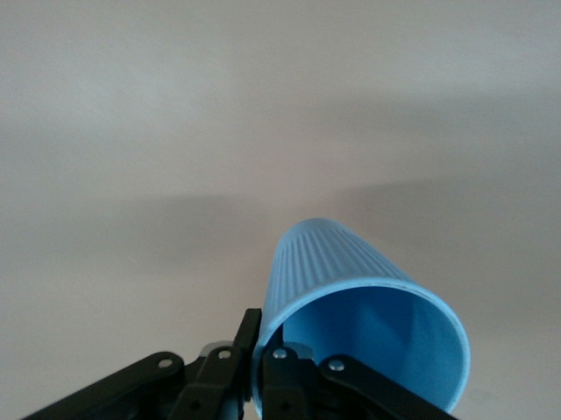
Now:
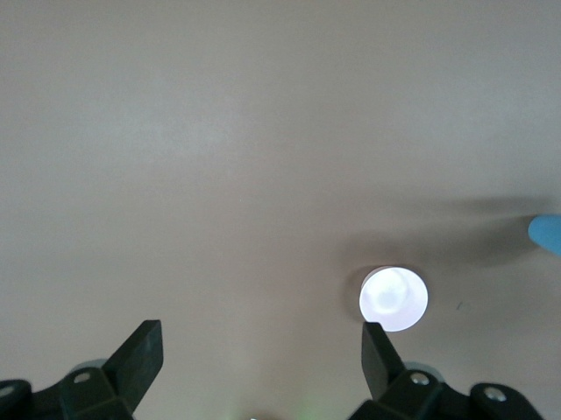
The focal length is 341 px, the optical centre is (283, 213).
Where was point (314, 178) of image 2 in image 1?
[262, 228]
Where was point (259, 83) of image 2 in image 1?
[146, 58]
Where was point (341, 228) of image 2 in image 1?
hidden
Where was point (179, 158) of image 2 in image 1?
[17, 201]
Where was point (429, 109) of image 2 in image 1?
[469, 105]
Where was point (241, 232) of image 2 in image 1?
[147, 314]
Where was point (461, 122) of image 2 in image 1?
[523, 129]
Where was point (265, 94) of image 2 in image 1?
[160, 79]
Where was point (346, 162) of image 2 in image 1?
[318, 201]
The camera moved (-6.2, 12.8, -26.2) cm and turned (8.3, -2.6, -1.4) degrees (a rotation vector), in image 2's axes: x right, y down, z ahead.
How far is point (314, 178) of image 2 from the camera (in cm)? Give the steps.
Same point in image 1: (262, 228)
Lens distortion: small
Without the rotation = (262, 228) rotated by (-8.3, 2.6, 1.4) degrees = (276, 278)
Disparity in y = 278 − 178 = 100 px
Pixels from centre = 278 − 213 = 65 px
Depth = (focal length × move down − pixels from centre × move ahead) ÷ disparity = (341 × 12.8 − 65 × (-26.2)) ÷ 100 = (4364.8 − (-1703)) ÷ 100 = 6067.8 ÷ 100 = 60.7 cm
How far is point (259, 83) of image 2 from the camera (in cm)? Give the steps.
Same point in image 1: (146, 58)
Lens distortion: small
Without the rotation = (146, 58) rotated by (-8.3, 2.6, 1.4) degrees = (173, 113)
Disparity in x = 173 − 259 = -86 px
Pixels from centre = 173 − 283 = -110 px
Depth = (focal length × move right − pixels from centre × move ahead) ÷ disparity = (341 × (-6.2) − (-110) × (-26.2)) ÷ (-86) = (-2114.2 − 2882) ÷ (-86) = -4996.2 ÷ (-86) = 58.1 cm
